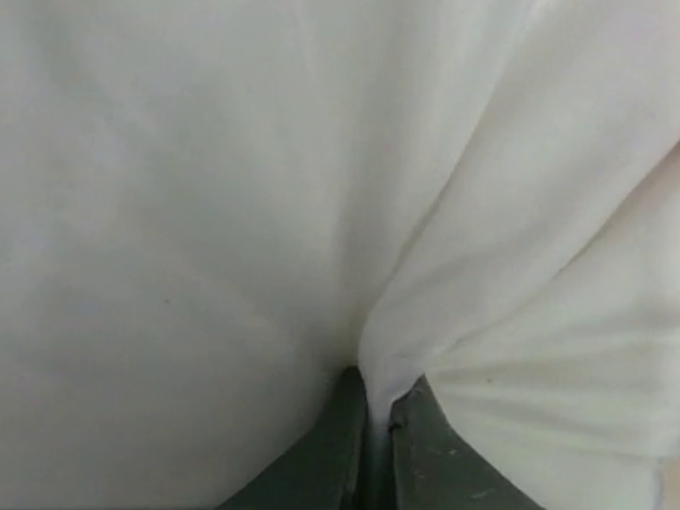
Would you say the point at <389, 328> lies more than 300 millimeters from where the camera is? (Y/N)
N.

Depth of the point at <236, 78> from the viewer? Reply in plain English.
The point at <236, 78> sits about 169 millimeters away.

Tell me the distance from the viewpoint to the point at <345, 42>. Reply in plain English.
Its depth is about 165 millimeters.

Work out which of the point at <198, 398> and the point at <415, 50> is closer to the camera. Reply in plain English.
Going with the point at <415, 50>.

what depth is the point at <370, 373> at
Reply in plain English.
144 millimeters from the camera.

Estimate the distance between the camera and the point at <329, 292>. Reply in plain English.
I'd say 177 millimeters.

